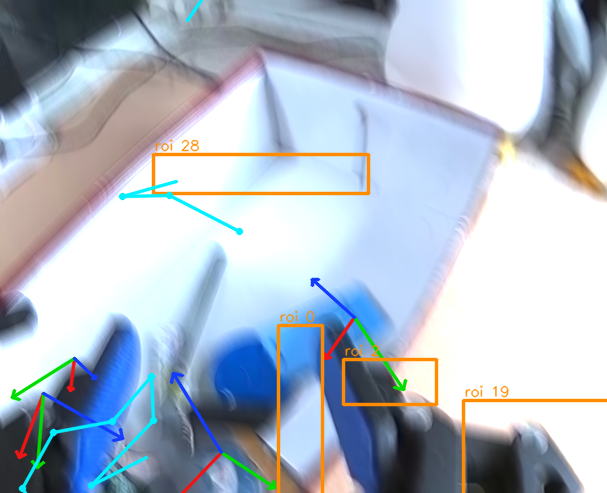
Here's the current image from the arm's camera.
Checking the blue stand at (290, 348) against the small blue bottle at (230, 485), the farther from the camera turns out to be the blue stand.
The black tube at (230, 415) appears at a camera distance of 22 cm.
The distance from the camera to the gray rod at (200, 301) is 28 cm.
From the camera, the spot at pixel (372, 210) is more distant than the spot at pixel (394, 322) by 5 cm.
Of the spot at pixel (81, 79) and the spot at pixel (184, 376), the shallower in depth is the spot at pixel (184, 376).
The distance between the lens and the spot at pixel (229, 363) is 25 cm.
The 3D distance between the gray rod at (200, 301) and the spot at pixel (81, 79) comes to 39 cm.
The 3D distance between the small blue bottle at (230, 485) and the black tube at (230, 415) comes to 4 cm.
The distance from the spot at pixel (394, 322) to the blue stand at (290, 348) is 7 cm.
